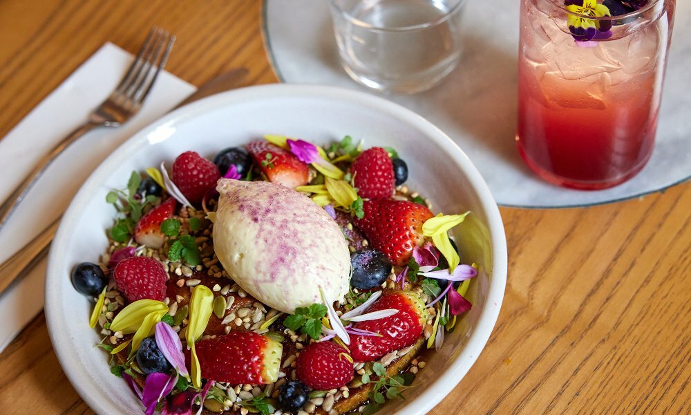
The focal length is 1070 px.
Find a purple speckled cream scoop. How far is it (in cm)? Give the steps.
Location: (280, 245)
Opposite edges: (218, 189), (343, 296)
Apparent size = √((343 - 218)² + (296 - 189)²) = 165 px
Physical size ≈ 7.0 cm
Depth = focal length · physical size / apparent size = 1070 · 7.0 / 165 = 45.4 cm
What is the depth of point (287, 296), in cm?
45.1
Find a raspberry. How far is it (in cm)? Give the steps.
Location: (324, 366)
Opposite edges: (296, 363), (352, 369)
Apparent size = √((352 - 296)² + (369 - 363)²) = 56 px
Physical size ≈ 2.3 cm
Depth = focal length · physical size / apparent size = 1070 · 2.3 / 56 = 43.9 cm
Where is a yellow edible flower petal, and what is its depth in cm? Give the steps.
Location: (198, 324)
Opposite edges: (194, 386), (202, 286)
Apparent size = √((202 - 194)² + (386 - 286)²) = 100 px
Physical size ≈ 4.4 cm
Depth = focal length · physical size / apparent size = 1070 · 4.4 / 100 = 47.1 cm
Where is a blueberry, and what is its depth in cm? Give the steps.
Location: (369, 269)
Opposite edges: (350, 285), (385, 254)
Apparent size = √((385 - 350)² + (285 - 254)²) = 47 px
Physical size ≈ 2.0 cm
Depth = focal length · physical size / apparent size = 1070 · 2.0 / 47 = 45.5 cm
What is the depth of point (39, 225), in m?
0.53
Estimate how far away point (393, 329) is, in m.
0.45
